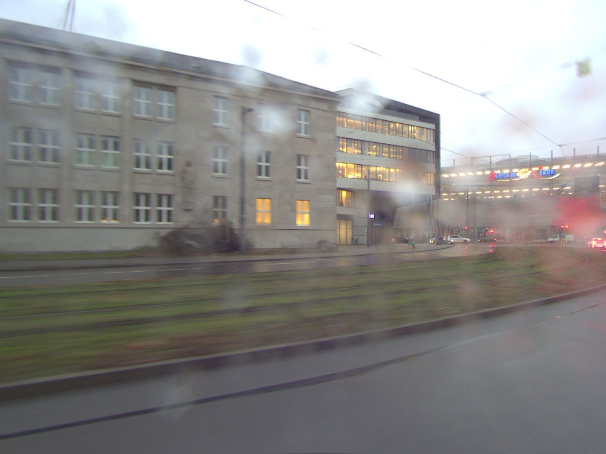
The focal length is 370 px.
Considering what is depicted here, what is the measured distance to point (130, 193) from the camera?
25.5 metres

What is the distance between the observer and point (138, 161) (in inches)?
1226

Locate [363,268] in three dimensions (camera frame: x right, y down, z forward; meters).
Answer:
(2.36, 1.54, 14.51)

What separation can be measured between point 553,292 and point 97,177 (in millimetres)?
25551

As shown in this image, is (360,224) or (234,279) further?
(360,224)

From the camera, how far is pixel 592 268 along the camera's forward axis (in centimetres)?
1423

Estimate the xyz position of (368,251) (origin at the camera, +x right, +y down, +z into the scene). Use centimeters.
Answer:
(477, 170, 2671)

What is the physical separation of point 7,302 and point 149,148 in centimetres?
2096

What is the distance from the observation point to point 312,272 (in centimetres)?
1224

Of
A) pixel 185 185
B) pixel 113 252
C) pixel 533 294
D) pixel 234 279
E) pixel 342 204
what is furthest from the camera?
pixel 342 204

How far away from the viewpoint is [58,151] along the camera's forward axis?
24040mm

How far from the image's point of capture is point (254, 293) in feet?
27.1

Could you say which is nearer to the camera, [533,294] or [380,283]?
[533,294]

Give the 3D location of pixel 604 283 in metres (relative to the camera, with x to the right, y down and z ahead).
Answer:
(8.76, 1.59, 10.37)

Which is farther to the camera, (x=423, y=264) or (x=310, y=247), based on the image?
(x=310, y=247)

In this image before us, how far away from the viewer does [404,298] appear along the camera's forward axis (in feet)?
24.2

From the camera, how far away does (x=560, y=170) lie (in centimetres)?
3245

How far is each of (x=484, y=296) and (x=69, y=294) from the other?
8.69 meters

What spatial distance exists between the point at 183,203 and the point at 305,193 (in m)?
9.35

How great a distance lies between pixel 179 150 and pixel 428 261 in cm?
1821

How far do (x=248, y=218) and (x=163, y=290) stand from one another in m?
20.0

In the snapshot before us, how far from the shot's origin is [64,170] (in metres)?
23.9

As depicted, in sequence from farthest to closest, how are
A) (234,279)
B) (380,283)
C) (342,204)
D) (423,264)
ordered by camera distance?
(342,204), (423,264), (234,279), (380,283)
